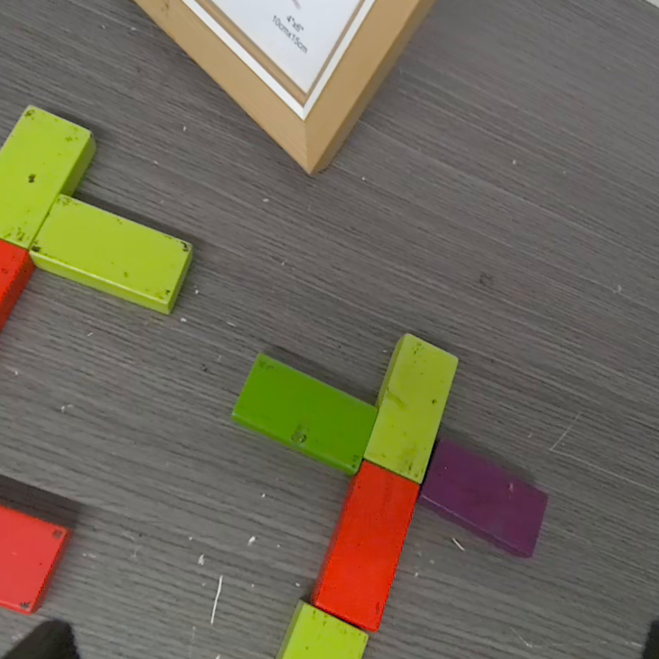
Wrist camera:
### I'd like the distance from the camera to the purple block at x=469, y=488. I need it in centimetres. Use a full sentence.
In camera coordinates, the purple block at x=469, y=488 has a depth of 26.5 cm.

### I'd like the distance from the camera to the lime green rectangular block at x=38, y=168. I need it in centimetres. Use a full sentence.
In camera coordinates, the lime green rectangular block at x=38, y=168 has a depth of 25.6 cm.

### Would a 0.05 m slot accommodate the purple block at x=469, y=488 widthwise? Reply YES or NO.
YES.

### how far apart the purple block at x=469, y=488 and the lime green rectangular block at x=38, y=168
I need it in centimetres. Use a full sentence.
The vector from the purple block at x=469, y=488 to the lime green rectangular block at x=38, y=168 has a length of 23.1 cm.

